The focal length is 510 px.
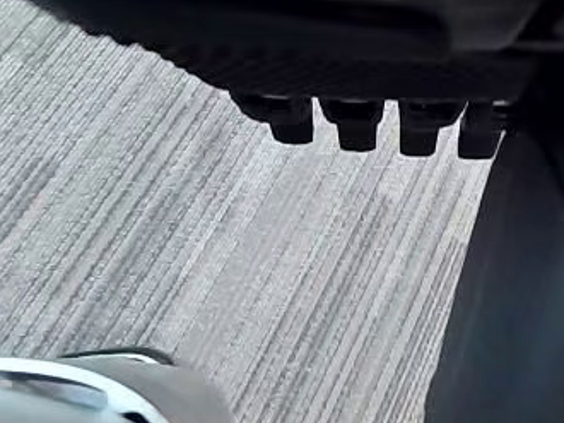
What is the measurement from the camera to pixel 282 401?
0.529 meters

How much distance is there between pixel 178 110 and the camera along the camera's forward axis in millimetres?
572

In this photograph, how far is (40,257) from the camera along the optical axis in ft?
1.742

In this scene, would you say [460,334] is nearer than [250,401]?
Yes

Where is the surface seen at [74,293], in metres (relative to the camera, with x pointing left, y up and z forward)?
(0.186, -0.077, 0.528)

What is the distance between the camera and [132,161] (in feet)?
1.827

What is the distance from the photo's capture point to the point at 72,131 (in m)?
0.555

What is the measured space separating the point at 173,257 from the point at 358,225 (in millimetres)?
195

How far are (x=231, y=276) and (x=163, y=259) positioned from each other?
6.6 centimetres

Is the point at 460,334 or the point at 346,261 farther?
the point at 346,261

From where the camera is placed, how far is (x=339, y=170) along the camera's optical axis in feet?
1.922

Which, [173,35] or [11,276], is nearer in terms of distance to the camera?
[173,35]

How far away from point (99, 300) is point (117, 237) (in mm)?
61

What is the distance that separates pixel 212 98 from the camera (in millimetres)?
580

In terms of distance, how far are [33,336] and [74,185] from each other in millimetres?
141

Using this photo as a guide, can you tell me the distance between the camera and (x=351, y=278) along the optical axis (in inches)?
22.19

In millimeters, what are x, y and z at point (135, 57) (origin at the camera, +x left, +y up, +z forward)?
(144, 157, 576)

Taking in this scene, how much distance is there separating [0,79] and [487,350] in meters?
0.590

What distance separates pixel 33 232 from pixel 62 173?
5.9cm

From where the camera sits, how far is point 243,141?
576 mm

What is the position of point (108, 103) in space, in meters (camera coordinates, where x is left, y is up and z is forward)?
(0.167, 0.106, 0.564)
